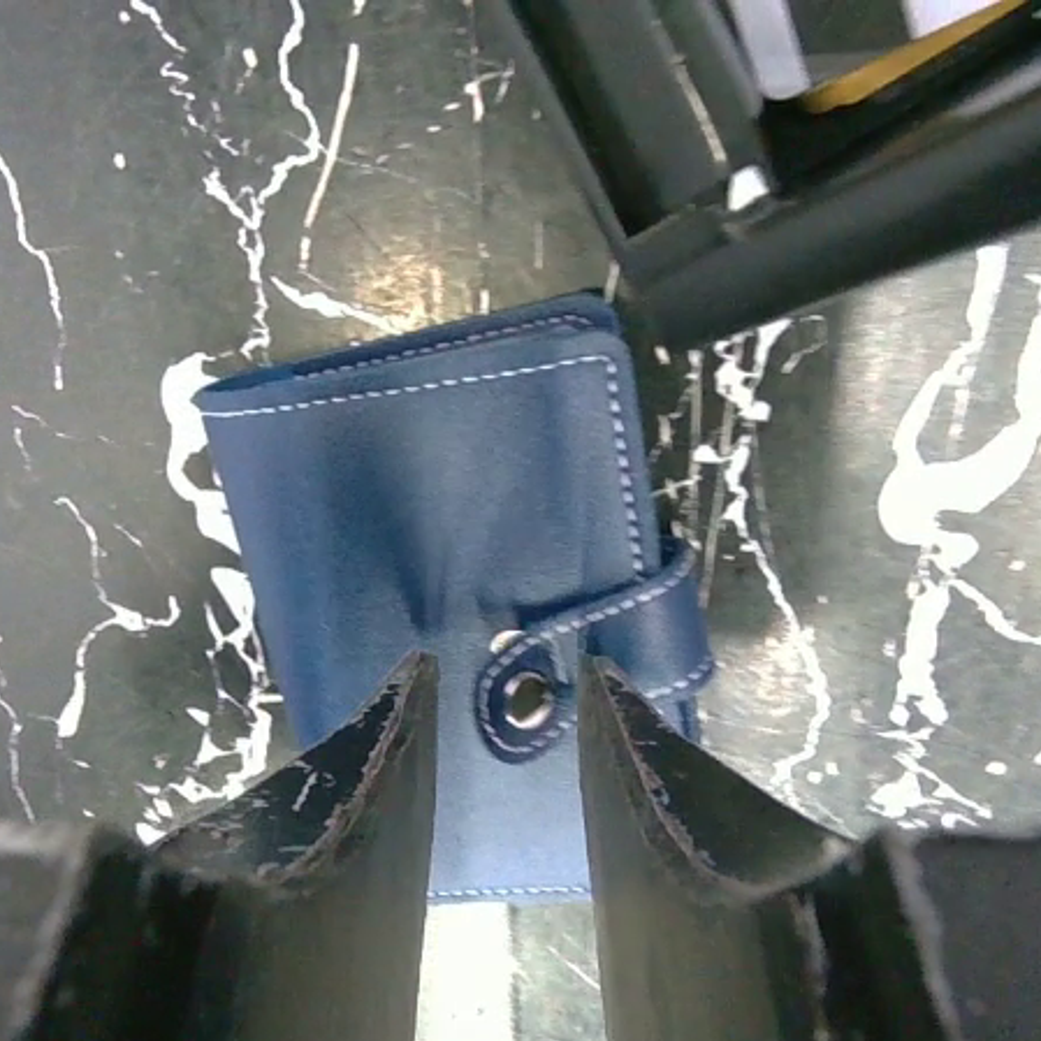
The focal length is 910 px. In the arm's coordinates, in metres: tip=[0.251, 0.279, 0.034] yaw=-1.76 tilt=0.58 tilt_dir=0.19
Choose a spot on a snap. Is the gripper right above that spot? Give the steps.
Snap: pixel (515, 694)
Going straight down, the gripper lands at: (512, 681)
Offset right in the image ≈ 0.000 m
Offset up in the image ≈ -0.002 m
Image right, in the arm's axes = (cos(yaw), sin(yaw)) = (cos(-1.76), sin(-1.76)) = (-0.188, -0.982)
Image up, in the arm's axes = (-sin(yaw), cos(yaw)) = (0.982, -0.188)
Move = offset right × image right + offset up × image up = 0.000 × (-0.188, -0.982) + (-0.002) × (0.982, -0.188) = (-0.002, 0.000) m
Goal = tip + move = (0.251, 0.279) + (-0.002, 0.000) = (0.249, 0.279) m
Distance to move = √((-0.002)² + 0.000²) = 0.002 m
Lined up (within 0.02 m)? 0.002 < 0.02, so yes
